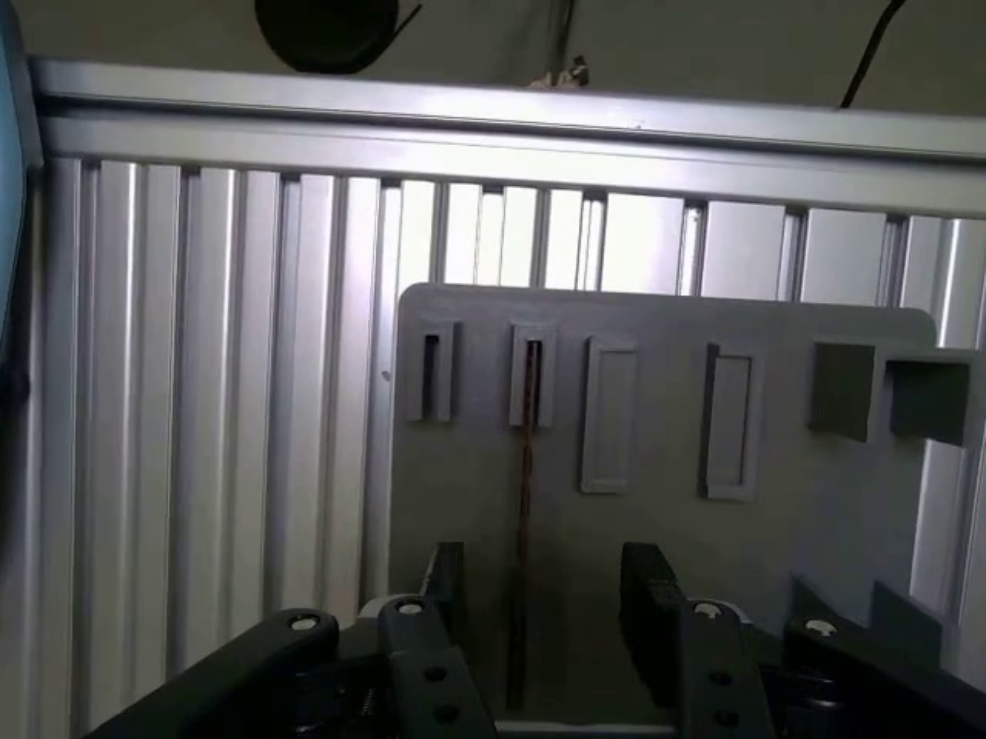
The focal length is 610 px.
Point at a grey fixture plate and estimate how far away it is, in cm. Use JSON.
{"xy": [675, 442], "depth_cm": 23.4}
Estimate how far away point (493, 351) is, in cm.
23.1
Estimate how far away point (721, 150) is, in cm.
23.6
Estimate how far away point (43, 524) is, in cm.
24.8
